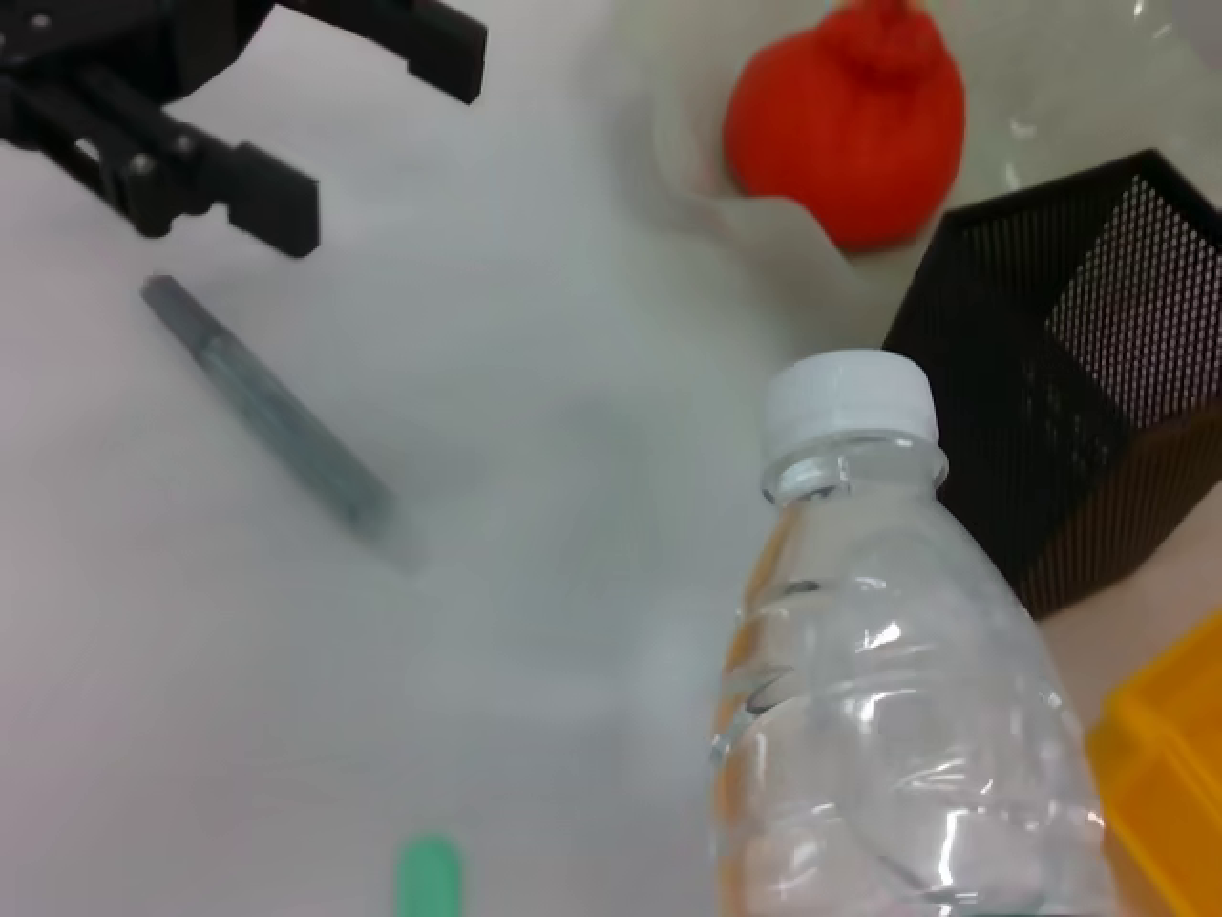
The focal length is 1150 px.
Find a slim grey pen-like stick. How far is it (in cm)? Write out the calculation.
Position in the image: (268, 423)
Endpoints: (248, 420), (283, 385)
Apparent size = √((283 − 248)² + (420 − 385)²) = 49 px
Physical size ≈ 1.5 cm
Depth = focal length × physical size ÷ apparent size = 1150 × 1.5 ÷ 49 = 35.2 cm
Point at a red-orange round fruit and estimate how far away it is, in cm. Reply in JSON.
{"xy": [844, 125], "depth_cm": 39.8}
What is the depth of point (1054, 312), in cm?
34.8
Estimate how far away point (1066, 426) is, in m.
0.267
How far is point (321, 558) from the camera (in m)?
0.338
